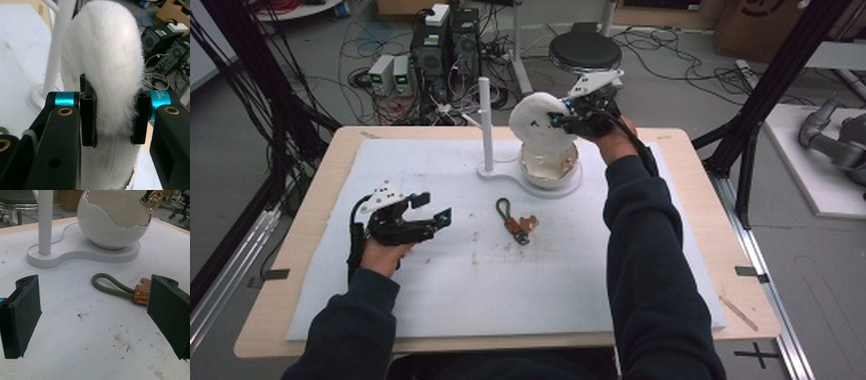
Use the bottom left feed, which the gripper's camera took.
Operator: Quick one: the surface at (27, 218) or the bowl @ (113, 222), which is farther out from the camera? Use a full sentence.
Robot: Of the bowl @ (113, 222) and the surface at (27, 218), the one sitting further away is the surface at (27, 218).
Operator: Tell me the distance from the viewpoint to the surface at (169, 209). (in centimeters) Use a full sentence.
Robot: From the lens, the surface at (169, 209) is about 380 centimeters away.
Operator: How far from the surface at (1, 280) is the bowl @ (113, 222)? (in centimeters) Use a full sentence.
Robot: The bowl @ (113, 222) and the surface at (1, 280) are 19 centimeters apart.
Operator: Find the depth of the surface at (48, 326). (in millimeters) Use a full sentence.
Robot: The distance from the camera to the surface at (48, 326) is 189 millimeters.
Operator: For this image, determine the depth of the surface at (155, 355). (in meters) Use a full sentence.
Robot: The camera is separated from the surface at (155, 355) by 0.19 meters.
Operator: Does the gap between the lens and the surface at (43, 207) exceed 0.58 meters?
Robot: no
